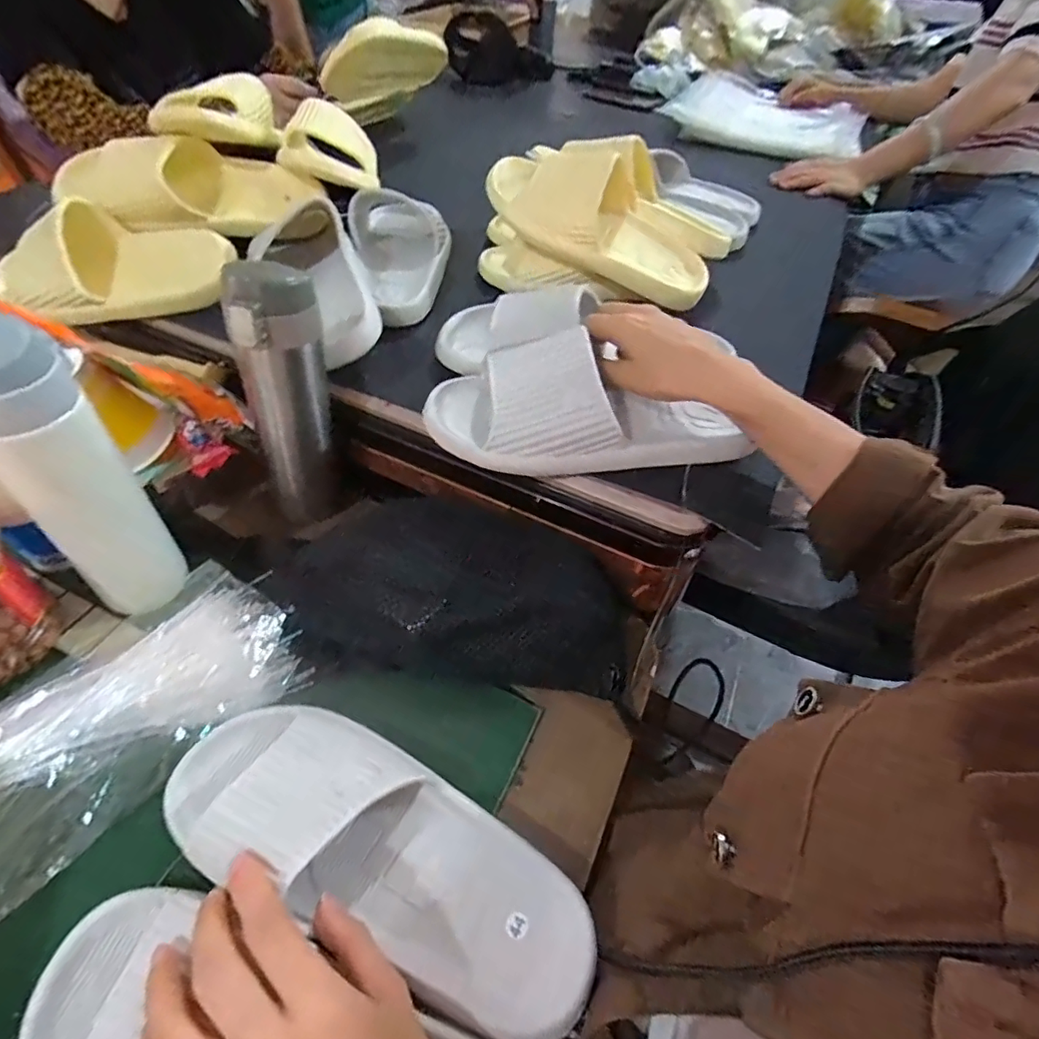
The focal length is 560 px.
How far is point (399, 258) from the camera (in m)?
0.563
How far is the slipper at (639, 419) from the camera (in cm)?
44.1
